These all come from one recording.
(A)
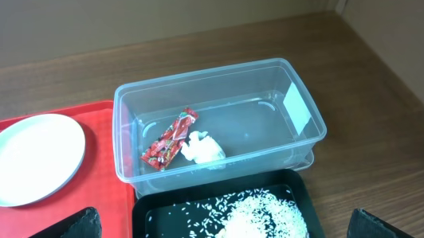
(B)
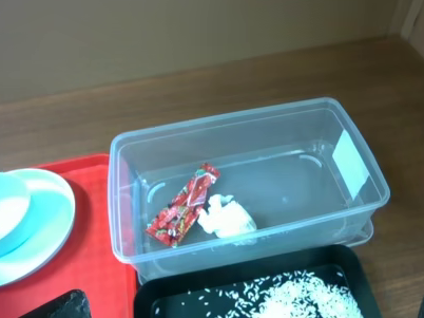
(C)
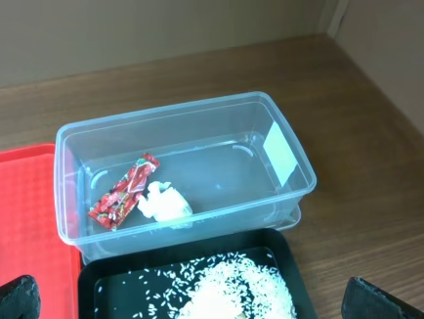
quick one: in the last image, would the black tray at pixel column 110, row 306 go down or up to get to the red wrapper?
Up.

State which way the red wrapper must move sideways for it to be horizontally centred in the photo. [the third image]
Right.

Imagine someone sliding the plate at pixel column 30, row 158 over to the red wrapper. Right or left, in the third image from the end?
Right.

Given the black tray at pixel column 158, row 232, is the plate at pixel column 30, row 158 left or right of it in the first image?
Left.

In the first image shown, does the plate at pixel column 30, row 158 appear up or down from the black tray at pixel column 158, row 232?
Up.

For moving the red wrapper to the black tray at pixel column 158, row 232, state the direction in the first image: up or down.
Down.

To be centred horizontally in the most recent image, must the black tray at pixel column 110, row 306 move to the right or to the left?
Right.

